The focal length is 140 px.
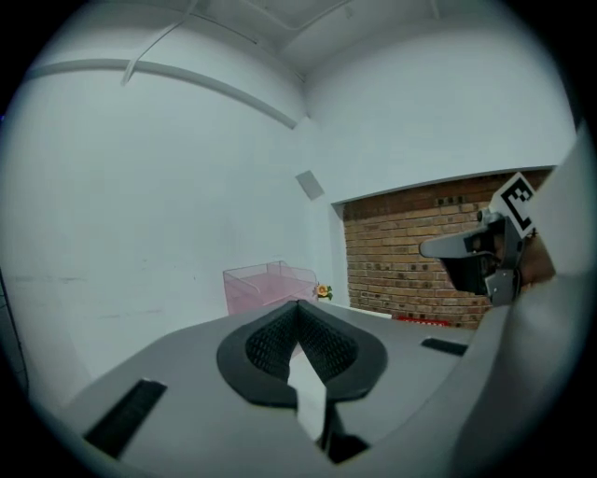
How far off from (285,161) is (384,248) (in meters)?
0.926

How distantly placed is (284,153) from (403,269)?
1149 mm

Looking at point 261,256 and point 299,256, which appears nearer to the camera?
point 261,256

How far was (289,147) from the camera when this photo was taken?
3.182ft

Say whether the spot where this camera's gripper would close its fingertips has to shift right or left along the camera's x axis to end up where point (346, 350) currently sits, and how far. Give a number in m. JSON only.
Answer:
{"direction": "right", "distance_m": 0.018}

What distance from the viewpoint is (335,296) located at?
0.966 meters

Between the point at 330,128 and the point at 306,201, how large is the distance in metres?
0.636

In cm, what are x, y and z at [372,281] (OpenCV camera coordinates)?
(55.7, 33.1, 93.6)

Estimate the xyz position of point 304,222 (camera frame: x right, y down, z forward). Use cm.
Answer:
(5.6, -10.1, 101.5)

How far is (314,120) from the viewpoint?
41.03 inches

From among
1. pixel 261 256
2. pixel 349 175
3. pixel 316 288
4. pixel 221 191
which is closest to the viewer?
pixel 316 288

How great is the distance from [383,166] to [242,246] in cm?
93.5

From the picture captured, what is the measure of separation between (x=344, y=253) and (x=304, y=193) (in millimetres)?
565

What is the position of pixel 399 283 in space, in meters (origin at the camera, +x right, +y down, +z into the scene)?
(0.695, 0.317, 0.801)

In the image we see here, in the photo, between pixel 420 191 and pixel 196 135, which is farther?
pixel 420 191

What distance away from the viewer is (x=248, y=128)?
723mm

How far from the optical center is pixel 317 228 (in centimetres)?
103.2

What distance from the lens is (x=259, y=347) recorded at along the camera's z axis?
0.066 meters

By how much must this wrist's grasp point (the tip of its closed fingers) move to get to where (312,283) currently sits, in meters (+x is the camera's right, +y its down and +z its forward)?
(0.045, 0.109, 0.363)

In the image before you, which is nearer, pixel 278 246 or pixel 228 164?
pixel 228 164

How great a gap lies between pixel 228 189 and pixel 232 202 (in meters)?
0.070

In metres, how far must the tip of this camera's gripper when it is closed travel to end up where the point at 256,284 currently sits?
0.597

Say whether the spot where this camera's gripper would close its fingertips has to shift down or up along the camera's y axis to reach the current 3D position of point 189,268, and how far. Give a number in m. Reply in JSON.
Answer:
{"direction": "down", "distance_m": 0.078}

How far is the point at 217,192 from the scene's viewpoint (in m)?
0.599

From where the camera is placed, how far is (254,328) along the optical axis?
6.8 cm

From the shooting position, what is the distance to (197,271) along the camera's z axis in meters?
0.512

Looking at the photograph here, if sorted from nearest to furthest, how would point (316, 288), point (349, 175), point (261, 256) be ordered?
point (316, 288)
point (261, 256)
point (349, 175)
